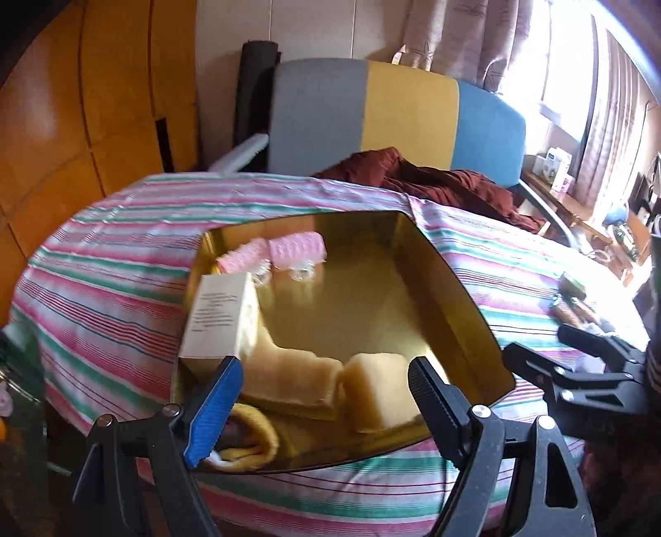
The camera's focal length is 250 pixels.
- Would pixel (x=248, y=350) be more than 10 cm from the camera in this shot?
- yes
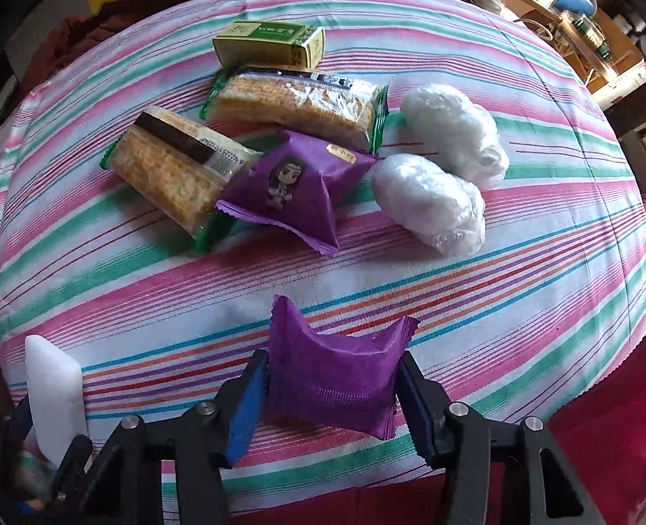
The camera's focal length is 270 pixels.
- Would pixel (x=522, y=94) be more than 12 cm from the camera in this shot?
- yes
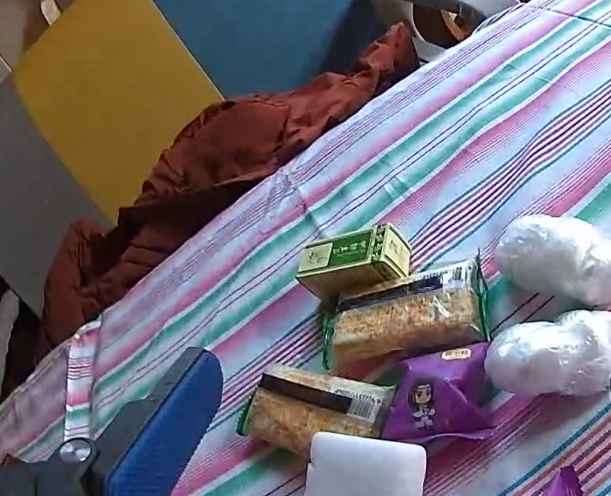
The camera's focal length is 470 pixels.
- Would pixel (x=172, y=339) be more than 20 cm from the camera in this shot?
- yes
